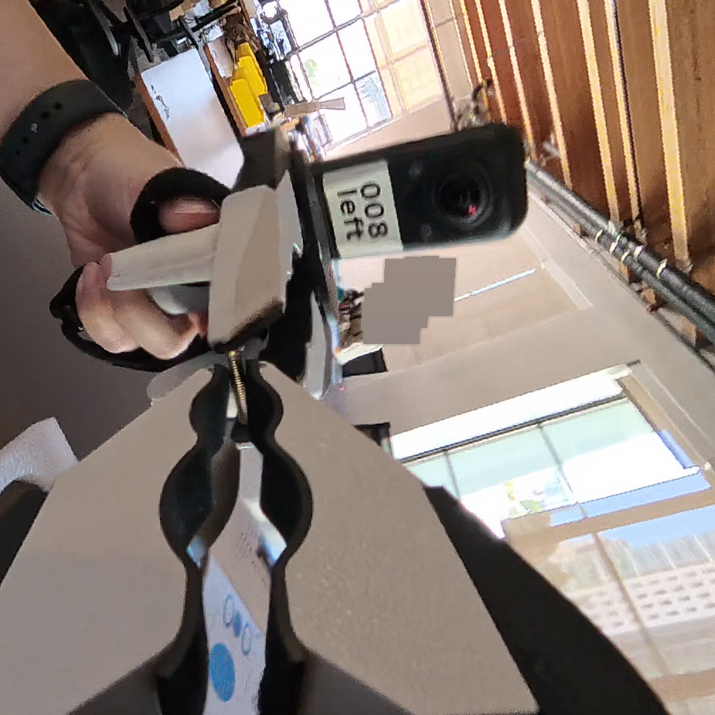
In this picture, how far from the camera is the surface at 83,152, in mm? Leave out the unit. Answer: 254
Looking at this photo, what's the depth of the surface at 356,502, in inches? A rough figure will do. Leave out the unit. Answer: 4
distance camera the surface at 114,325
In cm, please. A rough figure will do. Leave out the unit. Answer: 24
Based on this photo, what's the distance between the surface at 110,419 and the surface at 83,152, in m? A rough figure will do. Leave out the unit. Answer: 0.20
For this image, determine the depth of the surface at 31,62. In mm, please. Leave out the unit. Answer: 268
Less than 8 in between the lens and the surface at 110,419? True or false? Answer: False.
